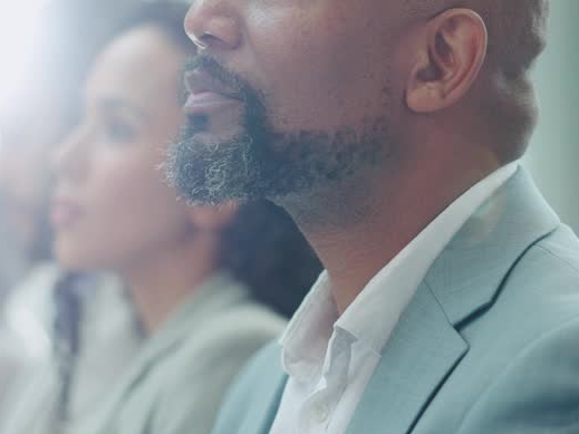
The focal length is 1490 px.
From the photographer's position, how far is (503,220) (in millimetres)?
1517

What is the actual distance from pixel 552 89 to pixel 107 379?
257 centimetres

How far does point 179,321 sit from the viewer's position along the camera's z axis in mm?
2119

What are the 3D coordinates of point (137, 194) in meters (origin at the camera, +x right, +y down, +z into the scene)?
(-0.21, -0.03, 2.11)

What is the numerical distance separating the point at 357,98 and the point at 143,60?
2.32 ft

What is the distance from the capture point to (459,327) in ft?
4.72

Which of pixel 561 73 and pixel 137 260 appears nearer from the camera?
pixel 137 260

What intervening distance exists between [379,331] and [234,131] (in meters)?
0.25

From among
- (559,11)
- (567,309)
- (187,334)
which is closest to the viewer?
(567,309)

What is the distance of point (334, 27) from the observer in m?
1.49

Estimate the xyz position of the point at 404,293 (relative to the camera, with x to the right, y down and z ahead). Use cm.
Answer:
(12, 8, 152)

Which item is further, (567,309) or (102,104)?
(102,104)

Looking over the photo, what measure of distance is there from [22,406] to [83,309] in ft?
0.59

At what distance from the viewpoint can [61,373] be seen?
7.69ft

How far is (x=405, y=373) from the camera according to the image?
4.70ft

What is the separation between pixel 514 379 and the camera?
4.28 feet

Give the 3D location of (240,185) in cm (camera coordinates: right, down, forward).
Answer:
(-5, -3, 151)

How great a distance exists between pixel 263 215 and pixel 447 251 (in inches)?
26.5

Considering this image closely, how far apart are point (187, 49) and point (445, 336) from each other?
85 centimetres

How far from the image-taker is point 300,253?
2159 mm

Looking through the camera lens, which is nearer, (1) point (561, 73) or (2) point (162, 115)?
(2) point (162, 115)

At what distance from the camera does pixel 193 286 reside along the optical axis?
7.10 ft

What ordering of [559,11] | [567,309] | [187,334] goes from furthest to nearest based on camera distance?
[559,11]
[187,334]
[567,309]
